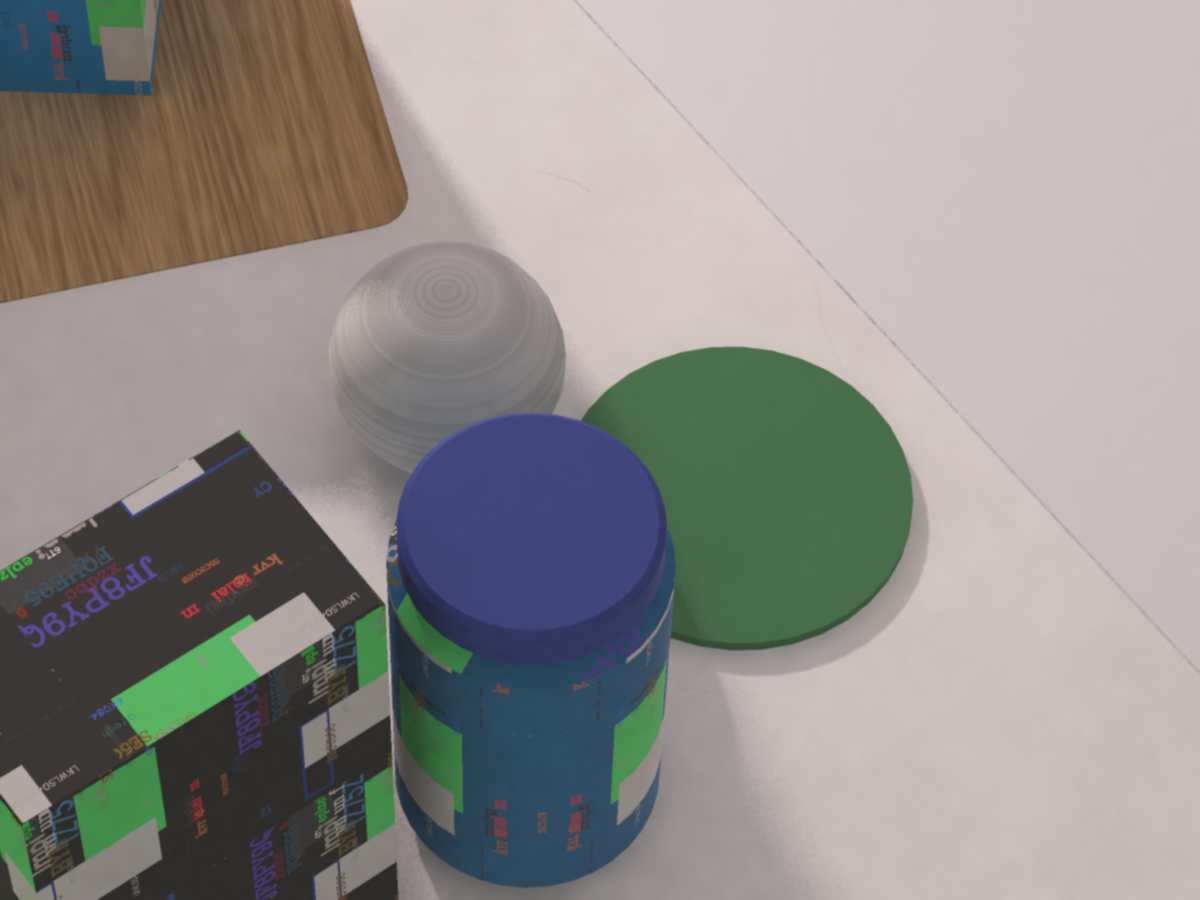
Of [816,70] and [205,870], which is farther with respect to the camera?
[816,70]

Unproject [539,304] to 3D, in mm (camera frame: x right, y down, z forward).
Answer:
(-17, -40, 1064)

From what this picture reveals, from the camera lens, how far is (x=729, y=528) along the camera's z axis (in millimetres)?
1084

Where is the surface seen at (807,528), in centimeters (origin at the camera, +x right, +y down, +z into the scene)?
(5.9, 2.2, 108.4)

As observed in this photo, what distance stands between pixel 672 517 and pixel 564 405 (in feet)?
0.168

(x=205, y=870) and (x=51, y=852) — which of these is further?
(x=205, y=870)

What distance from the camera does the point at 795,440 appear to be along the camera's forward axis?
1.101 metres

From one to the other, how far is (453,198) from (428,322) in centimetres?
11.3

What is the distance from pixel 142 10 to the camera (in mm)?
1137

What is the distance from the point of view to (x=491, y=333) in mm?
1048

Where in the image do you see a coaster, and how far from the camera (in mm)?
(764, 491), 1091 mm

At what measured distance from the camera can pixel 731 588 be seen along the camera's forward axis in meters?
1.073

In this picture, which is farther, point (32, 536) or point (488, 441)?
point (32, 536)

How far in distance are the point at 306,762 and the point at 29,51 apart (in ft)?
1.073

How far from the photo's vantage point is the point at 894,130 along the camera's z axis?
2.231m

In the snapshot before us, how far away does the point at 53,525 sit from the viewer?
108.3cm

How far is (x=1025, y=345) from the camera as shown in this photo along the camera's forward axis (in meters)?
2.148
